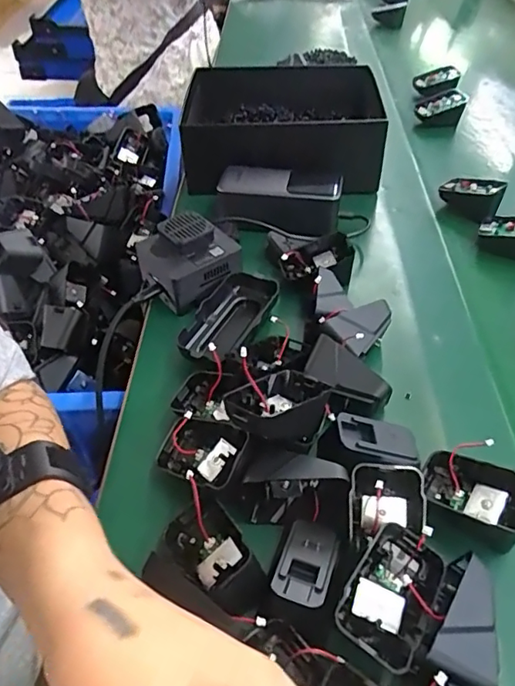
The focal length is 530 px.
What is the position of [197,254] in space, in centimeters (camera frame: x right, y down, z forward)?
(-5.5, -8.1, 48.8)

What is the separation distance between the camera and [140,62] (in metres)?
0.978

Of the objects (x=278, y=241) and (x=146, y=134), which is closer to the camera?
(x=278, y=241)

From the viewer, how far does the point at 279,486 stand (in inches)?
13.66

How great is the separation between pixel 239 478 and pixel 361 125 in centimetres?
41.8

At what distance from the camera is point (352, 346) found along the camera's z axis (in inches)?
16.11

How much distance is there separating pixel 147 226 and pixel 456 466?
447mm

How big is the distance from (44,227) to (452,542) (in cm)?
52.2

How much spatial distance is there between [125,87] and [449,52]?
0.829 m

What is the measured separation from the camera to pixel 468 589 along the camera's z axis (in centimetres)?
28.1

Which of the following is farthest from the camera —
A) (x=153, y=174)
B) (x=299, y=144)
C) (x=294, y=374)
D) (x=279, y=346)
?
(x=153, y=174)

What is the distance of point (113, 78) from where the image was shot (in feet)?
3.262

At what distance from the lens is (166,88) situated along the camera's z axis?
99.1 centimetres

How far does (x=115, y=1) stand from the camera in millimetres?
899

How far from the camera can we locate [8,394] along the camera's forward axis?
1.079 feet

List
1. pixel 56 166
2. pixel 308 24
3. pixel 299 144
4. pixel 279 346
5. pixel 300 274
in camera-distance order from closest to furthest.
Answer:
pixel 279 346 < pixel 300 274 < pixel 299 144 < pixel 56 166 < pixel 308 24

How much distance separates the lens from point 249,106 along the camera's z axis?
0.718m

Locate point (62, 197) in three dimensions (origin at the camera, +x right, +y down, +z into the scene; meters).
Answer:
(-0.236, -0.175, 0.638)

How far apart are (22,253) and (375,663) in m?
0.480

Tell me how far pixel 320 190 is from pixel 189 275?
0.624 ft

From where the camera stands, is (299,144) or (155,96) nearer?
(299,144)

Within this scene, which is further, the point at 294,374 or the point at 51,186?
the point at 51,186

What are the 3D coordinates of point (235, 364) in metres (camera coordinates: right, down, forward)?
(-0.017, 0.017, 0.399)
